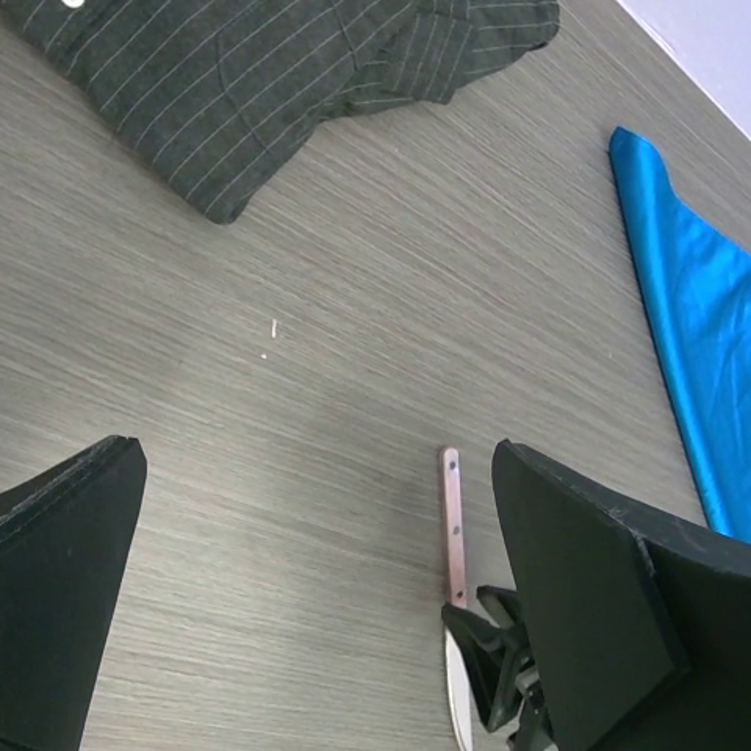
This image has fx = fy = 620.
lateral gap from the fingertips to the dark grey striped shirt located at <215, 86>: left by 5 centimeters
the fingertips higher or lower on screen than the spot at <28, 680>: higher
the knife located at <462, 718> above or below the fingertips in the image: below
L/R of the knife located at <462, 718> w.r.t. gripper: right
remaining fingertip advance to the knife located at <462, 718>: 1 centimeter
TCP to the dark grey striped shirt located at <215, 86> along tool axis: 22 centimeters
